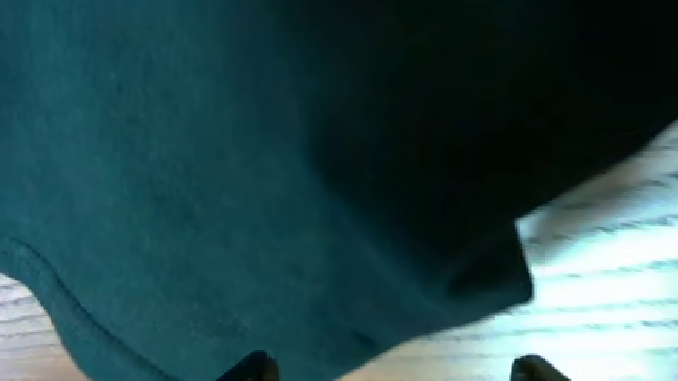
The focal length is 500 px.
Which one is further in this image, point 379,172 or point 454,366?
point 454,366

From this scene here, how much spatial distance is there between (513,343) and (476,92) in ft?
0.24

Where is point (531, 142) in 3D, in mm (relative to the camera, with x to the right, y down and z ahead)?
(32, -8, 80)

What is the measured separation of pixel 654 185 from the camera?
0.09 metres

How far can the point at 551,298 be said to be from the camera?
0.11m

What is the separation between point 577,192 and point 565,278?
0.074ft

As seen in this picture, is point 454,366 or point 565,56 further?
point 454,366

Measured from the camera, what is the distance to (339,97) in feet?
0.28

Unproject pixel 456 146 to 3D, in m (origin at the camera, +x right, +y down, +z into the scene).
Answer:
(0.020, -0.007, 0.084)

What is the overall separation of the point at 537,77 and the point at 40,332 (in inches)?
8.09

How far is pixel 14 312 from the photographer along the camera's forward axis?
0.20 metres

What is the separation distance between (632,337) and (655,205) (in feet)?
0.12

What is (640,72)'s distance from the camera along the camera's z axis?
0.07 metres

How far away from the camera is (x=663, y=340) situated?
10.5 centimetres

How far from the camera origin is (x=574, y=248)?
100 millimetres

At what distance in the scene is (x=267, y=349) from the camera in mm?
120

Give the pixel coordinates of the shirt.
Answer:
(215, 125)

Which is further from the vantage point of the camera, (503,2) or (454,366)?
(454,366)
